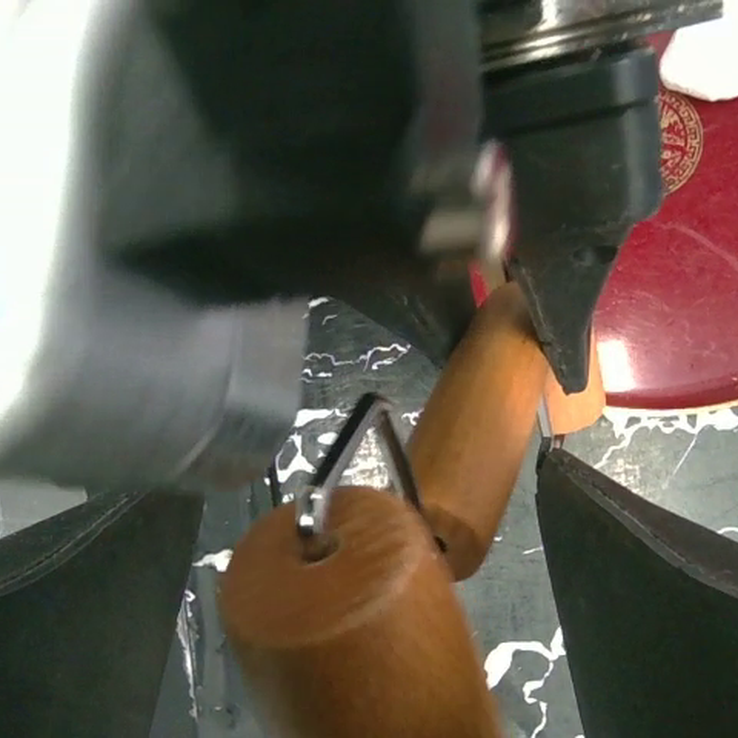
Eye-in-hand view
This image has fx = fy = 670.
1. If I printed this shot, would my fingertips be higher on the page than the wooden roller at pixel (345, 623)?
yep
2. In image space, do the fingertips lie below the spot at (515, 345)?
yep
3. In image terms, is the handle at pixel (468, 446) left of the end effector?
nope
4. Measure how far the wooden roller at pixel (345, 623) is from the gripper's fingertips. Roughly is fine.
8 cm
